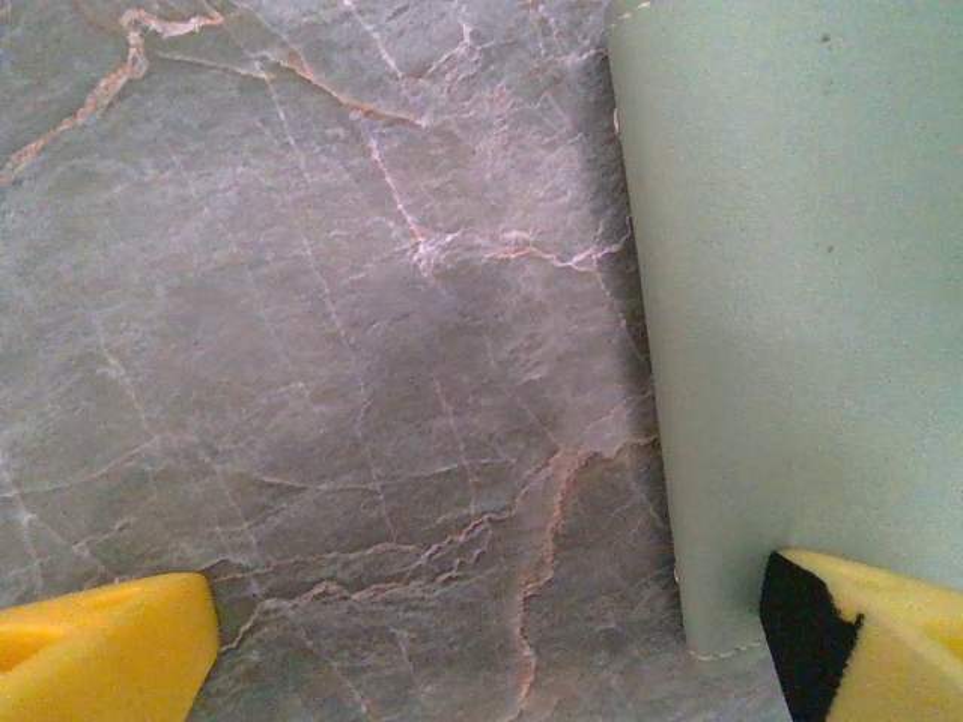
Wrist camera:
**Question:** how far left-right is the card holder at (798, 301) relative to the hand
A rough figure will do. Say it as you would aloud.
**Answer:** right: four centimetres

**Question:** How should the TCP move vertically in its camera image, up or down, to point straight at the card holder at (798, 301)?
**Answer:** up

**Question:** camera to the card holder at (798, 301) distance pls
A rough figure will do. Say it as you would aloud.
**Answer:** eight centimetres

